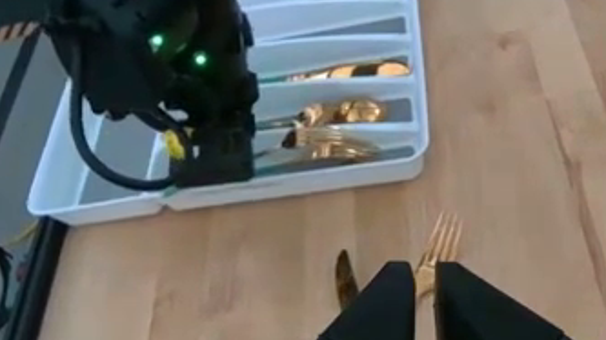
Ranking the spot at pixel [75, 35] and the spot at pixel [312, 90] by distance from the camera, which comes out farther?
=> the spot at pixel [312, 90]
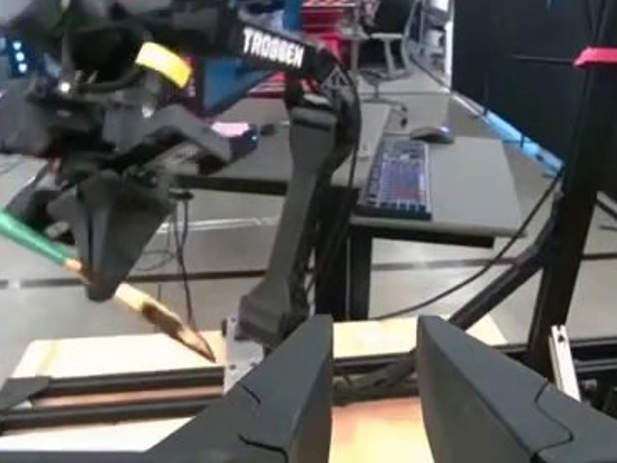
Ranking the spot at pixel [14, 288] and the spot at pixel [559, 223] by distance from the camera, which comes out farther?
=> the spot at pixel [14, 288]
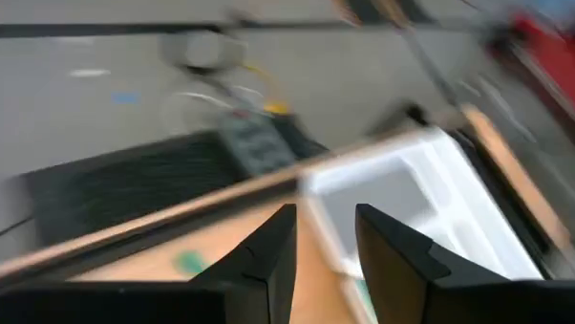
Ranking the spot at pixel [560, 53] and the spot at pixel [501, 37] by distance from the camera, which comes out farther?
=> the spot at pixel [501, 37]
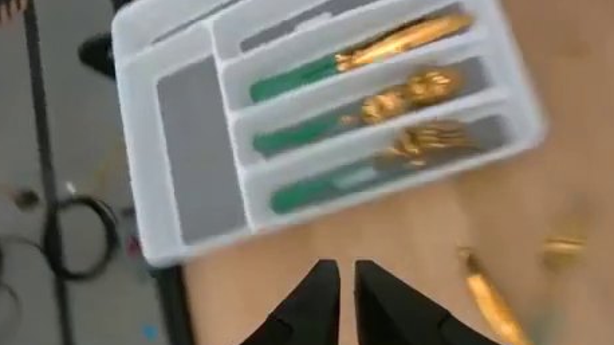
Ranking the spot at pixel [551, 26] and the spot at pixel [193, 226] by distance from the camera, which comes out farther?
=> the spot at pixel [193, 226]
